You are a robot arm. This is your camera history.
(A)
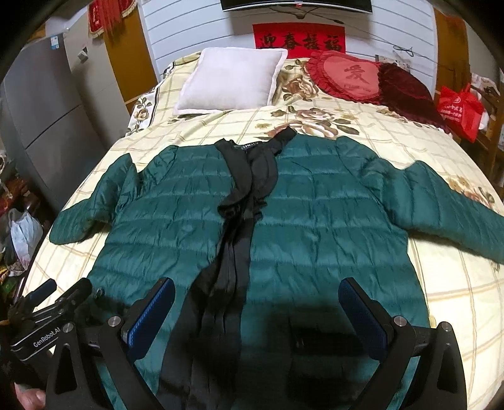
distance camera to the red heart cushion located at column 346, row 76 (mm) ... 675
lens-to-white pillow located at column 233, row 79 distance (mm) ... 596
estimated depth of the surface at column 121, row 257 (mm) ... 228
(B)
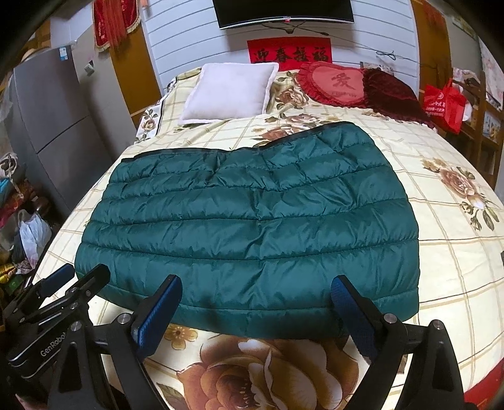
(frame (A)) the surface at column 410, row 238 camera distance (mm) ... 212
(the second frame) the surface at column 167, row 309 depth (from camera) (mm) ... 84
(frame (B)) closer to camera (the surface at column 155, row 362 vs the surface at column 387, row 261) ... surface at column 387, row 261
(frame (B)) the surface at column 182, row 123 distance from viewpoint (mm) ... 783
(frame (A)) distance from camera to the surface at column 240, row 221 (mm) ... 235
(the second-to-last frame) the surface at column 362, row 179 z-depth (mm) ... 252
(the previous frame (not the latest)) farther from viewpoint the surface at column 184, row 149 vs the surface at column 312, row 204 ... surface at column 184, row 149
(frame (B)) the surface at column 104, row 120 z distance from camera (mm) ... 1155
